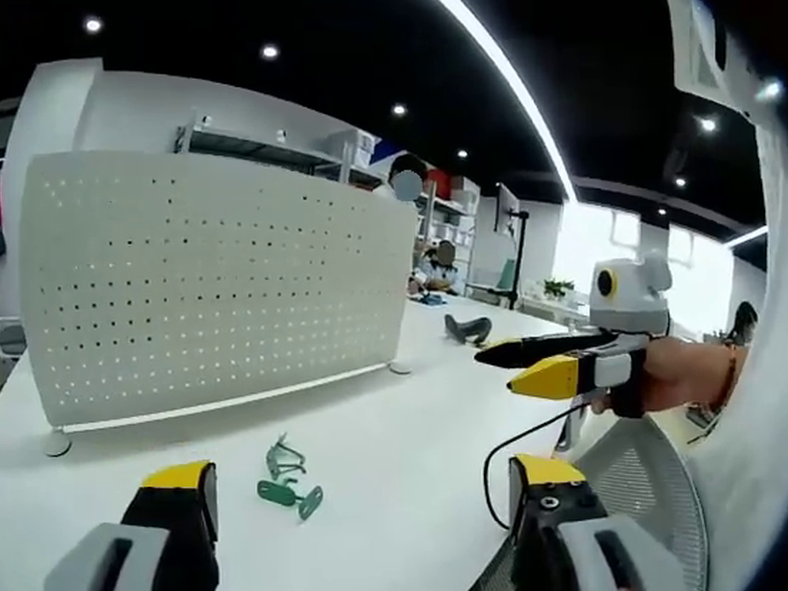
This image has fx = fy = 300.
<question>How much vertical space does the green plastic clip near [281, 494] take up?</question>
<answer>2 centimeters</answer>
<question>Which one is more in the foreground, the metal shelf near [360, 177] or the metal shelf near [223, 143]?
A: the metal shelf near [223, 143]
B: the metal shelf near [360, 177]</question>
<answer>A: the metal shelf near [223, 143]</answer>
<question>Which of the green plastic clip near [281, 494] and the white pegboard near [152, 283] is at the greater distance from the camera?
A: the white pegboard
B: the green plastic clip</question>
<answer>A: the white pegboard</answer>
